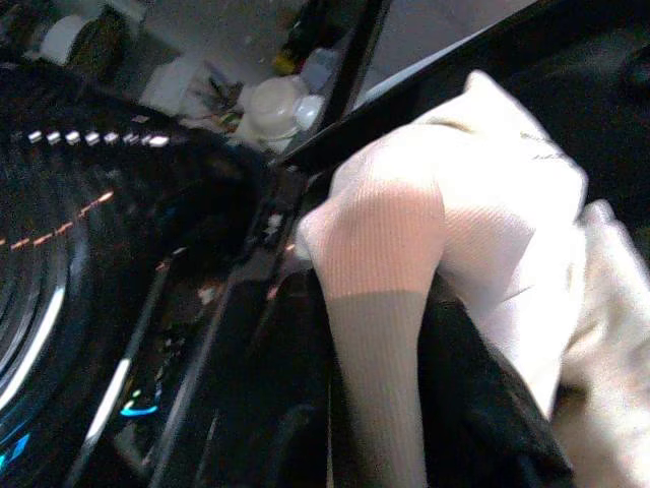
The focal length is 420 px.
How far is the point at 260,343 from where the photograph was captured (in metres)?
0.064

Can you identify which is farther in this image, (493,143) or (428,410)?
(493,143)

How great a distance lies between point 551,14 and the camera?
0.874 ft

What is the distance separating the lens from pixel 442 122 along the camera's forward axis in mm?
120

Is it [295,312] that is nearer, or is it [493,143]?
[295,312]

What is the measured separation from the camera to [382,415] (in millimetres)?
63

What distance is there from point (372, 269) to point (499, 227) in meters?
0.036

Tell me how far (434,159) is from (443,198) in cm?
1.4

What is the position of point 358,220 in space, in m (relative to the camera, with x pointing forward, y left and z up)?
(0.071, -0.005, 0.004)

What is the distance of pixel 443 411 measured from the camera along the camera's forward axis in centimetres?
5.8

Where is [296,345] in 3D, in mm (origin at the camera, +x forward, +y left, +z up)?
(61, 5, -15)

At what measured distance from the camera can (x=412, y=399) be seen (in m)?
0.062

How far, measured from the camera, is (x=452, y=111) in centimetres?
12.4

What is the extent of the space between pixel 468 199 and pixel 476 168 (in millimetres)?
13

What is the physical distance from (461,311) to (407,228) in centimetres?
1.6

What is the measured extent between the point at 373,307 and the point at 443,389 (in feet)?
0.052

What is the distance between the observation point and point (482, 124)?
0.401 feet

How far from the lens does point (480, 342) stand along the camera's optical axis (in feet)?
0.203

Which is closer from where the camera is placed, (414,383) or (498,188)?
(414,383)

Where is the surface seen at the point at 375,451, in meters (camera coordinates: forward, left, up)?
(0.062, -0.007, -0.031)
